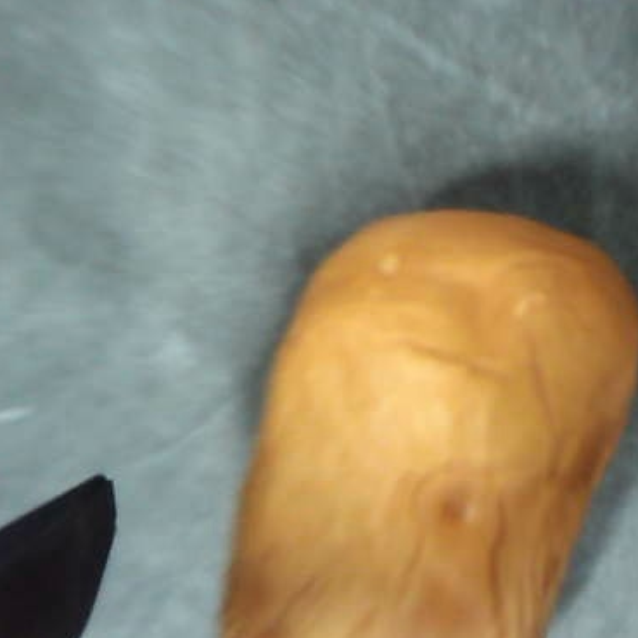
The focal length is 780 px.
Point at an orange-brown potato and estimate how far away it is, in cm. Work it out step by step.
Pixel: (457, 370)
Opposite edges: (259, 438), (581, 518)
Apparent size = √((581 − 259)² + (518 − 438)²) = 332 px
Physical size ≈ 4.2 cm
Depth = focal length × physical size / apparent size = 780 × 4.2 / 332 = 9.9 cm
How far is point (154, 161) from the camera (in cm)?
13.9
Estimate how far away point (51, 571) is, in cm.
10.2
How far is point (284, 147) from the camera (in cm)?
13.3
